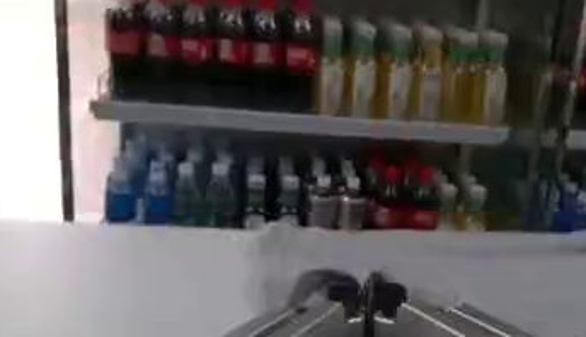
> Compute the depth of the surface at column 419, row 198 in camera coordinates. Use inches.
49.0
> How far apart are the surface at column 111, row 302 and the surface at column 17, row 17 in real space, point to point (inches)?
64.7
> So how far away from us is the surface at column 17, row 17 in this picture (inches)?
67.8
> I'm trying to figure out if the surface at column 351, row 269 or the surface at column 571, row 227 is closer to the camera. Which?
surface at column 351, row 269
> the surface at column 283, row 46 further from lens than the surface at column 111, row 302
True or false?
True.
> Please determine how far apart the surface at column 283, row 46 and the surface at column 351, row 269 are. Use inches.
33.0
